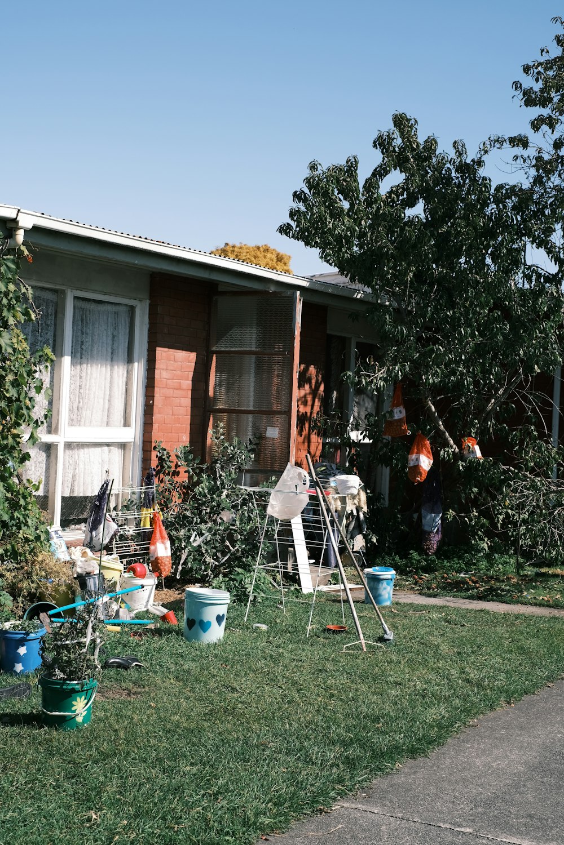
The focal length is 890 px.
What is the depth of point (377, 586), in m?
8.430
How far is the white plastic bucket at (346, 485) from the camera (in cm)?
900.0
